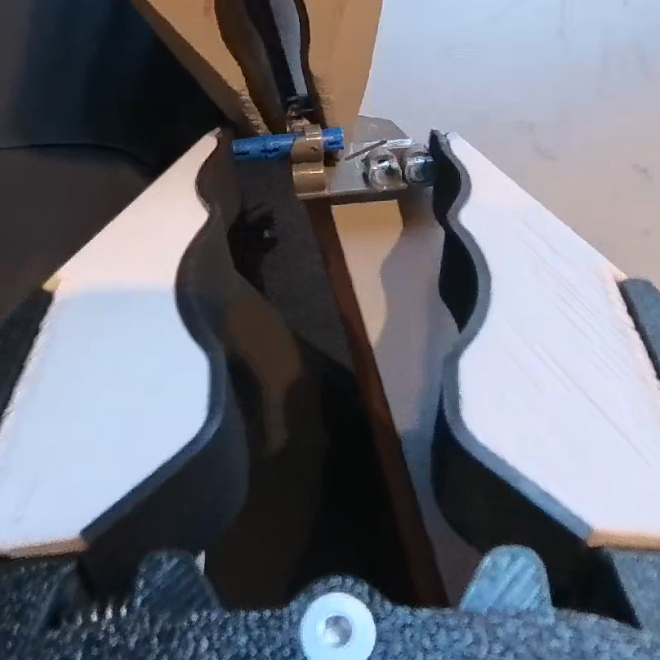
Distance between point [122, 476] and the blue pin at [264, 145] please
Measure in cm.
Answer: Approx. 8.3 centimeters
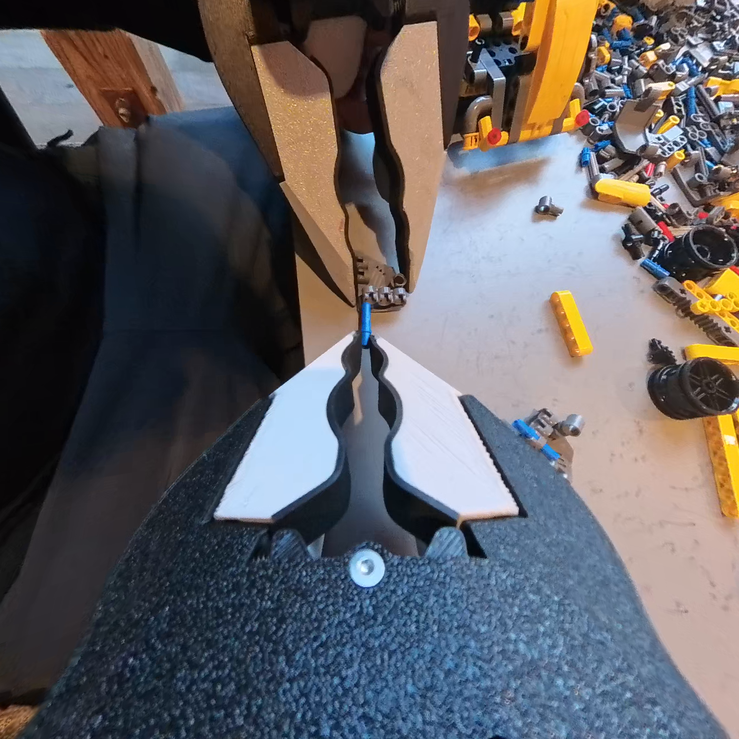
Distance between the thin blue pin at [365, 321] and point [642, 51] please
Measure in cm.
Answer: Approx. 34.4 centimeters
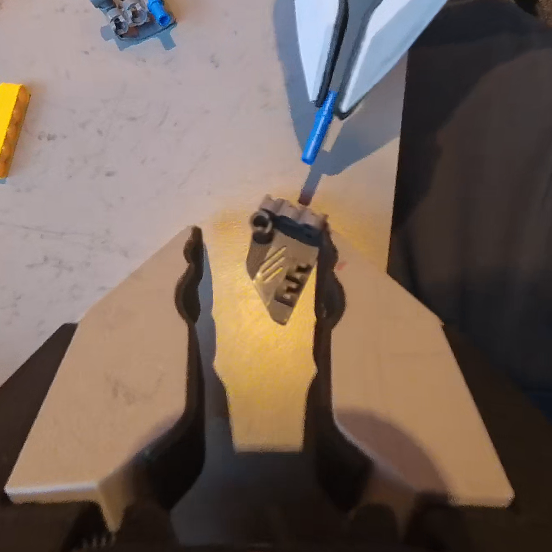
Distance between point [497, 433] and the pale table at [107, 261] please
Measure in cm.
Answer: Approx. 13.3 centimeters
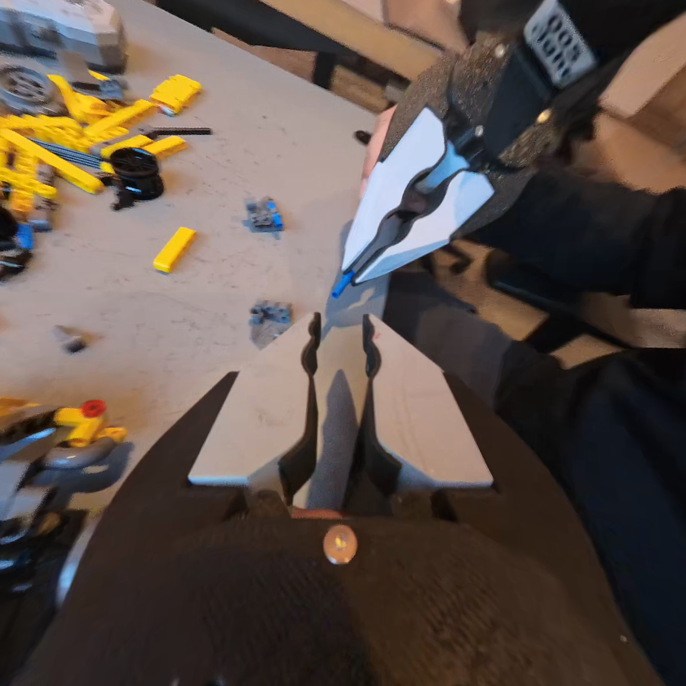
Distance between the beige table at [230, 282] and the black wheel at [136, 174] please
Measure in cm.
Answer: Approx. 9.4 centimeters
